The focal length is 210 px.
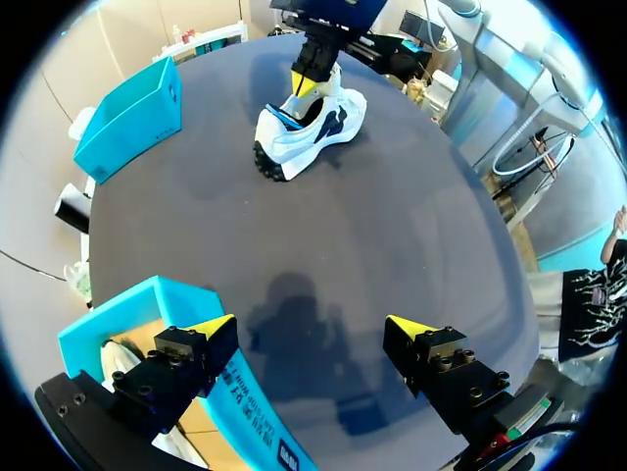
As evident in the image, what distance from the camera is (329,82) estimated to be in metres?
0.26

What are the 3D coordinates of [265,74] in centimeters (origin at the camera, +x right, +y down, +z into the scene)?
(-14.2, -51.3, 47.8)

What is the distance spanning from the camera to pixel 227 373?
183 millimetres

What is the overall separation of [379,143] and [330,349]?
0.40 meters

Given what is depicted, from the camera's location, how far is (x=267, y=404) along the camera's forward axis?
0.22 meters

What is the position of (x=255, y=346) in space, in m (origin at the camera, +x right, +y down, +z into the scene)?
(-0.081, 0.152, 0.261)

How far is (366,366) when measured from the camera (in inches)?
10.20

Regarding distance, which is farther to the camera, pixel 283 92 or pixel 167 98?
pixel 283 92

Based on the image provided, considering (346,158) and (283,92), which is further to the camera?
(283,92)

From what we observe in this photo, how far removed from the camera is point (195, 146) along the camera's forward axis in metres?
0.37

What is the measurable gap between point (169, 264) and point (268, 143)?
25.2 centimetres

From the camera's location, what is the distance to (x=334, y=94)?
0.28 meters

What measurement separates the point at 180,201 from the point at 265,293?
9.21 inches

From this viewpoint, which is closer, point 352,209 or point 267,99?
point 352,209

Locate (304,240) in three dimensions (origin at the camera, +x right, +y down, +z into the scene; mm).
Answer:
(-12, 1, 315)

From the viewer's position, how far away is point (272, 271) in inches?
11.72

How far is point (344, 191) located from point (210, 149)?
28.9cm

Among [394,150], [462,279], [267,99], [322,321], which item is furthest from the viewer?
[267,99]

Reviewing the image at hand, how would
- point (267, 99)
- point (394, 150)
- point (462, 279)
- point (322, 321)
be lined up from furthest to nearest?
point (267, 99)
point (394, 150)
point (462, 279)
point (322, 321)

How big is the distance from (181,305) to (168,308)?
0.088 ft

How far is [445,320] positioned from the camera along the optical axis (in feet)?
0.93

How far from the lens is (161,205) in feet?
1.05

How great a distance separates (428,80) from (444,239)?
2678 millimetres
